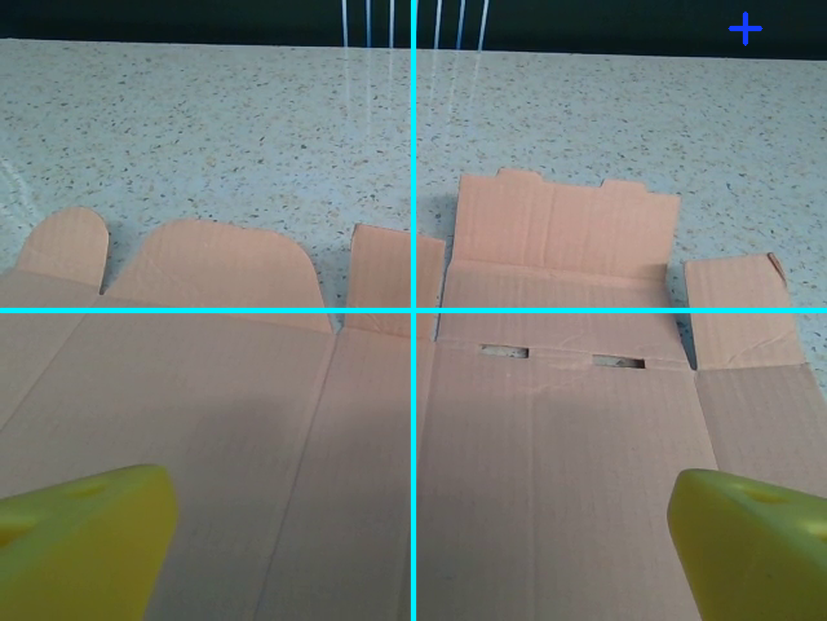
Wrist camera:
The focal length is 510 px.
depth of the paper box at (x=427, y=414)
18.6 cm
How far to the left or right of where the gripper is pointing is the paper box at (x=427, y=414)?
0.2 cm to the right
